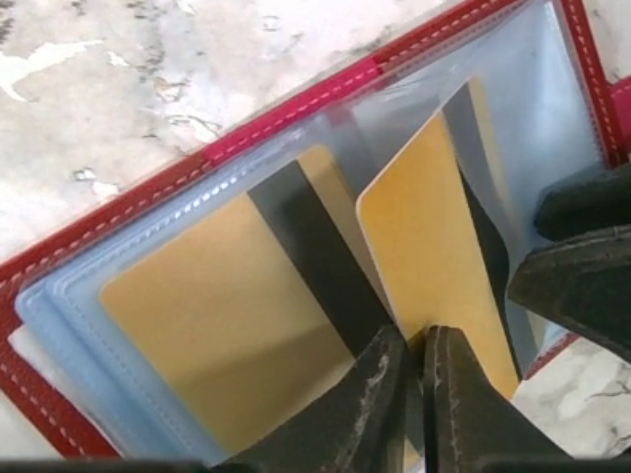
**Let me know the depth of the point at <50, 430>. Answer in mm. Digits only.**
156

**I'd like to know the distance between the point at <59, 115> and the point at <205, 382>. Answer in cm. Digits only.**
6.4

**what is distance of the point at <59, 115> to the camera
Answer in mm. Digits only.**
145

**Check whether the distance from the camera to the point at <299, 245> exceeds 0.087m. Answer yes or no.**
Yes

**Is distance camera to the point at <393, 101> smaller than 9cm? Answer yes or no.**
No

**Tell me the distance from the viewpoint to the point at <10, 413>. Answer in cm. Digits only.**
15.5

